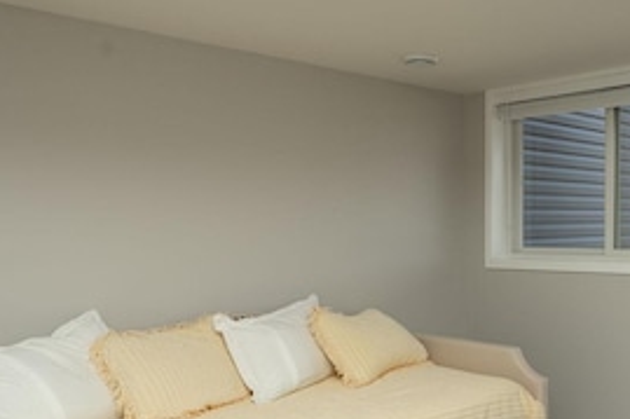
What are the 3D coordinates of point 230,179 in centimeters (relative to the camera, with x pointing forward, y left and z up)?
(356, 36, 14)

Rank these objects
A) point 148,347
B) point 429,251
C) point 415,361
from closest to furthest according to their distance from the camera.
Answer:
1. point 148,347
2. point 415,361
3. point 429,251

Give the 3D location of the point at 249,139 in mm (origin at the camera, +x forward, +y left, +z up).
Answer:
(3617, 279, 328)

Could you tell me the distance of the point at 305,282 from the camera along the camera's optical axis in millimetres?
3778

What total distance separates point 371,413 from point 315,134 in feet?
5.25

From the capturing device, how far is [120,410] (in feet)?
9.21

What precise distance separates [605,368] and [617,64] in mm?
1599

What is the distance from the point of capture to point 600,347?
3586 mm

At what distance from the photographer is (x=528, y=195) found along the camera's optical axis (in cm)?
429

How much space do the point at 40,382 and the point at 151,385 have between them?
35 centimetres

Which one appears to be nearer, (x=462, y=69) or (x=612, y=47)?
(x=612, y=47)

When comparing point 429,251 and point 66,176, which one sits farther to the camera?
point 429,251

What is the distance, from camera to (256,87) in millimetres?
3650

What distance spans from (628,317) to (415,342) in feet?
3.65

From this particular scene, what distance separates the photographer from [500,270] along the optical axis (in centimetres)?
417

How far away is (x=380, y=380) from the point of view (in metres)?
3.26

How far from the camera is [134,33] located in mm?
3321

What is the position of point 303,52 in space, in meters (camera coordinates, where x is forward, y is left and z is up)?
(3.57, 0.03, 0.74)

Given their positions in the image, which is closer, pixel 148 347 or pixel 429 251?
pixel 148 347

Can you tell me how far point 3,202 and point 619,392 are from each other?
290 centimetres

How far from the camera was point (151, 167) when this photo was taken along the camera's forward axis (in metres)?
3.34

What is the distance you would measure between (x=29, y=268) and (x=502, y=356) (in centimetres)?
197

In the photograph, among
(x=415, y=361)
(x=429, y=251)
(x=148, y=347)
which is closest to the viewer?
(x=148, y=347)
